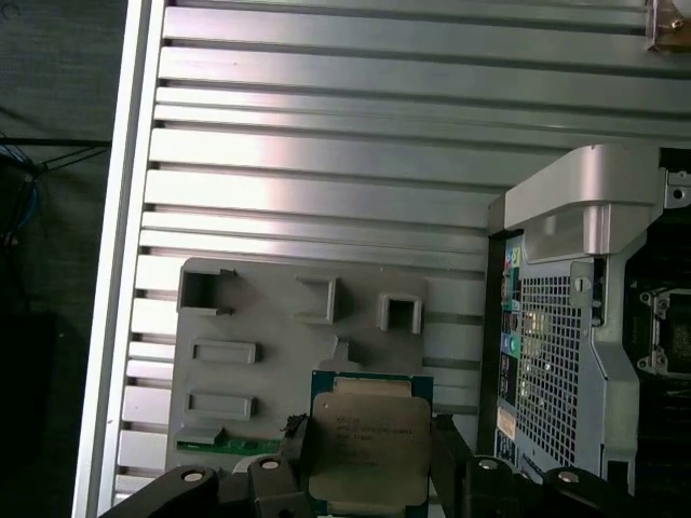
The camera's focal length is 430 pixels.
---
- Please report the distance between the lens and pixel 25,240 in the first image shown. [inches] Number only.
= 49.3
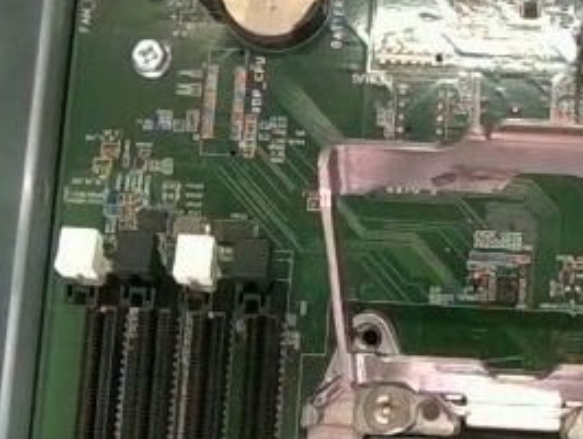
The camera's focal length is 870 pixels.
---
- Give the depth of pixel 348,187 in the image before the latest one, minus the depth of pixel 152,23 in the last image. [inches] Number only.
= 8.3
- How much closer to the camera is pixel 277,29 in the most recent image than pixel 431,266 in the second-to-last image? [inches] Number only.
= 8.5
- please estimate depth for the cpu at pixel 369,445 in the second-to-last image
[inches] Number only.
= 6.0
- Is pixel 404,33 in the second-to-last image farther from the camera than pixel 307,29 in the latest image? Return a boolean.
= true
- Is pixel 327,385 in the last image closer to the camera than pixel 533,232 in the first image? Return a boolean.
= true
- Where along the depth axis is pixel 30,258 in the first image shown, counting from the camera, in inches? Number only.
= 49.1
